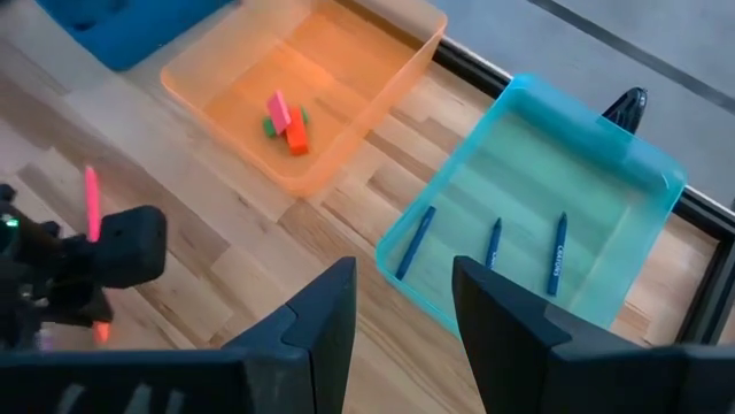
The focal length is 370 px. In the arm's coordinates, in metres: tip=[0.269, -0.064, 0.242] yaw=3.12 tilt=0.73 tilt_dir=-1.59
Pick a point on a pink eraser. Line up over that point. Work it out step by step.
Pink eraser: at (277, 102)
Going straight down, the gripper lands at: (388, 327)
Error right in the image ~ -0.119 m
Error up in the image ~ 0.231 m
Image right, in the arm's axes = (cos(yaw), sin(yaw)) = (cos(3.12), sin(3.12)) = (-1.000, 0.022)
Image up, in the arm's axes = (-sin(yaw), cos(yaw)) = (-0.022, -1.000)
Move = error right * image right + error up * image up = -0.119 * (-1.000, 0.022) + 0.231 * (-0.022, -1.000) = (0.114, -0.234) m
New position = tip + move = (0.269, -0.064) + (0.114, -0.234) = (0.383, -0.298) m
Length of the move = sqrt(0.114**2 + (-0.234)**2) = 0.260 m
Already lined up (within 0.02 m)? 0.260 >= 0.02, so no
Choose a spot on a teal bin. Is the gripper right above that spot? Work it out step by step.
Teal bin: at (547, 161)
Going straight down, the gripper lands at: (388, 327)
Error right in the image ~ 0.181 m
Error up in the image ~ 0.178 m
Image right, in the arm's axes = (cos(yaw), sin(yaw)) = (cos(3.12), sin(3.12)) = (-1.000, 0.022)
Image up, in the arm's axes = (-sin(yaw), cos(yaw)) = (-0.022, -1.000)
Move = error right * image right + error up * image up = 0.181 * (-1.000, 0.022) + 0.178 * (-0.022, -1.000) = (-0.185, -0.174) m
New position = tip + move = (0.269, -0.064) + (-0.185, -0.174) = (0.084, -0.238) m
Length of the move = sqrt((-0.185)**2 + (-0.174)**2) = 0.254 m
Lined up (within 0.02 m)? 0.254 >= 0.02, so no
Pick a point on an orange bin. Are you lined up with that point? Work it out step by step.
Orange bin: at (340, 52)
Going straight down, the gripper lands at: (388, 327)
Error right in the image ~ -0.055 m
Error up in the image ~ 0.325 m
Image right, in the arm's axes = (cos(yaw), sin(yaw)) = (cos(3.12), sin(3.12)) = (-1.000, 0.022)
Image up, in the arm's axes = (-sin(yaw), cos(yaw)) = (-0.022, -1.000)
Move = error right * image right + error up * image up = -0.055 * (-1.000, 0.022) + 0.325 * (-0.022, -1.000) = (0.048, -0.326) m
New position = tip + move = (0.269, -0.064) + (0.048, -0.326) = (0.317, -0.390) m
Length of the move = sqrt(0.048**2 + (-0.326)**2) = 0.330 m
Lined up (within 0.02 m)? 0.330 >= 0.02, so no
